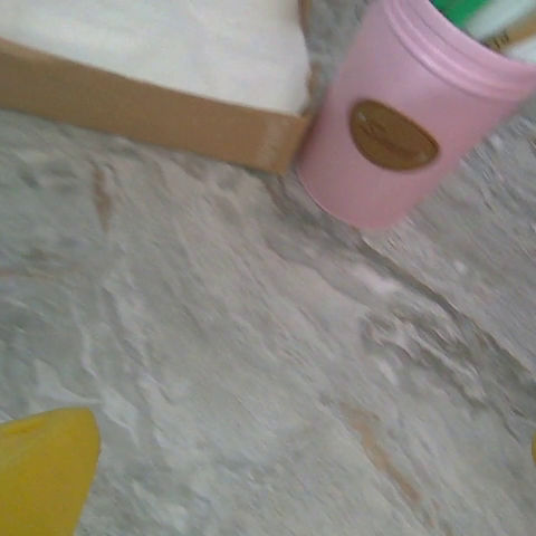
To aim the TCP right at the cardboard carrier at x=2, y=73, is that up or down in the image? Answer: up
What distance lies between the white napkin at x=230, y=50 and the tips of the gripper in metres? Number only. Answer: 0.308
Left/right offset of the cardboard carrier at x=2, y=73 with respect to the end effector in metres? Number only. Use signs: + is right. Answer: -0.176
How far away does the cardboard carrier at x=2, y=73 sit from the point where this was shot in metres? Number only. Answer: 0.244
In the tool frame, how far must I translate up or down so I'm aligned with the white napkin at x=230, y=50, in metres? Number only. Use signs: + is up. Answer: 0.078
